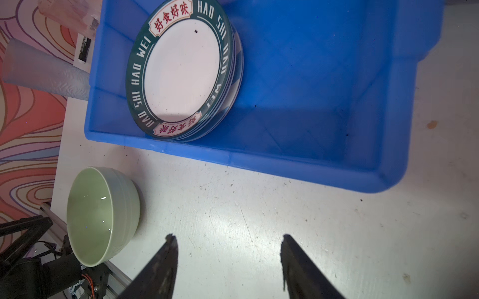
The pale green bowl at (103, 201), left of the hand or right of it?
left

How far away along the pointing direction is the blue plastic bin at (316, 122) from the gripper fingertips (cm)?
12.4 cm

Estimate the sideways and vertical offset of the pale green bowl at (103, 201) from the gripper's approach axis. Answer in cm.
left by 26.7 cm; down by 17.0 cm

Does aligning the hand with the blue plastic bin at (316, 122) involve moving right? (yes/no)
yes

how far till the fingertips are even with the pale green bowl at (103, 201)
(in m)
0.215 m

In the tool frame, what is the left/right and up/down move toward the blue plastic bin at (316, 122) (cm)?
right by 10.4 cm; up by 2.5 cm

